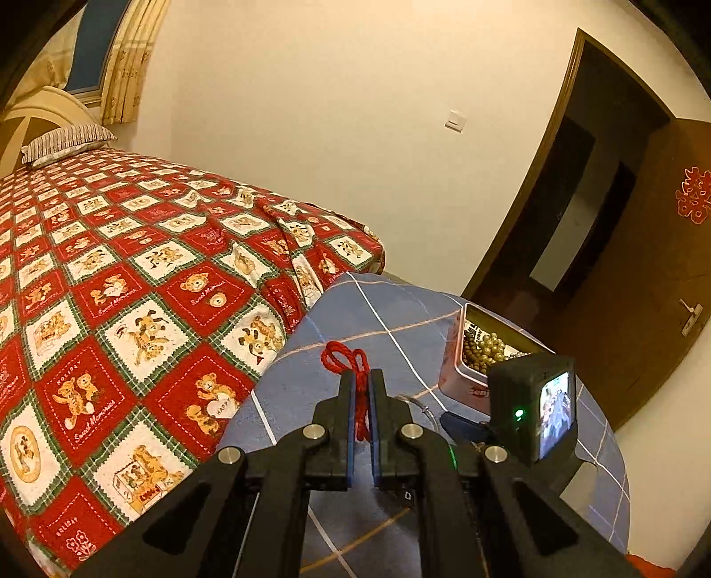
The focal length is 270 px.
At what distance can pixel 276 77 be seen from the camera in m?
1.118

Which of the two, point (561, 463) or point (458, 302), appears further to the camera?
point (458, 302)

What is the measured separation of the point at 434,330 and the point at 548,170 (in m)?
2.962

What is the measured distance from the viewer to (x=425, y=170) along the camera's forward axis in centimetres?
122.7

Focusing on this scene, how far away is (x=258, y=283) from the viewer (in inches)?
12.56

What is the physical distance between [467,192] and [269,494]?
56.73 inches

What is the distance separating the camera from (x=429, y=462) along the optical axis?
6.2 centimetres

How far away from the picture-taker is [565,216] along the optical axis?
90.18 inches

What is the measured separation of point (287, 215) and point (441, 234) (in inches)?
41.65

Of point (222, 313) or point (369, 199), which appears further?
point (369, 199)

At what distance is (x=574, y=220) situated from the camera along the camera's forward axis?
7.425 feet

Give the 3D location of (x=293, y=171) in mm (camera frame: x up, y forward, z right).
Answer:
(773, 1408, -368)

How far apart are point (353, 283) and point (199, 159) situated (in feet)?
6.220

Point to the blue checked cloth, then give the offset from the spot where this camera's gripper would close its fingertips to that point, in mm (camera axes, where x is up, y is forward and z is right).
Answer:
(355, 311), offset (29, 206, -2)

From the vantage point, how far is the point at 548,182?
2174 millimetres

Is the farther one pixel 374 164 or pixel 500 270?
pixel 500 270

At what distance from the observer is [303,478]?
60 mm

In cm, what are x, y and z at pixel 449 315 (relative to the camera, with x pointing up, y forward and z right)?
(-1.3, 41.5, 14.4)
